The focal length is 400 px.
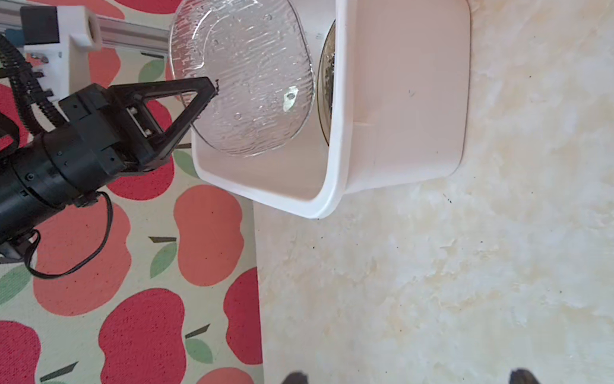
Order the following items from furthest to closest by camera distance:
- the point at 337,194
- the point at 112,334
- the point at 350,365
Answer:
the point at 112,334 → the point at 350,365 → the point at 337,194

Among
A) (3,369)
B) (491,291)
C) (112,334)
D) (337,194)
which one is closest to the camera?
(337,194)

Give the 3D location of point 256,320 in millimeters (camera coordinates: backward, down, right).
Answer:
(-918, 252, -93)

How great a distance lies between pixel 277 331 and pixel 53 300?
0.35 meters

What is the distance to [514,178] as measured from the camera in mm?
344

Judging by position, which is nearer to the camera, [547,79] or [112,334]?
[547,79]

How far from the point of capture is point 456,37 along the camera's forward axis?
1.188ft

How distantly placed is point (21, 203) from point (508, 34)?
43.5 cm

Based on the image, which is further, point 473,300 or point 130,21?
point 130,21

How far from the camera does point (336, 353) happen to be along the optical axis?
0.62 m

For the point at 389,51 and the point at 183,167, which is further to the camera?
the point at 183,167

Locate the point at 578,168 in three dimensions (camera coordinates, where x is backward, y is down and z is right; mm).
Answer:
(-290, -17, 226)

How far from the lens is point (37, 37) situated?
0.39 m

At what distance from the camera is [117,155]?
366 millimetres

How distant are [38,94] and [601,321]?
1.643ft

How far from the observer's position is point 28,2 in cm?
75.5

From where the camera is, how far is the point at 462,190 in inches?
15.66

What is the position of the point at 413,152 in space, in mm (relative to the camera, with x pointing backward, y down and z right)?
(-348, -34, 98)

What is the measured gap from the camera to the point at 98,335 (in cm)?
78.5

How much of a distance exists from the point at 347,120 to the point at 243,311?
27.59 inches

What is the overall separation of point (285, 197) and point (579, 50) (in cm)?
27.4

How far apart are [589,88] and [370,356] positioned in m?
0.42

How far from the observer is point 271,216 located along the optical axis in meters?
0.79
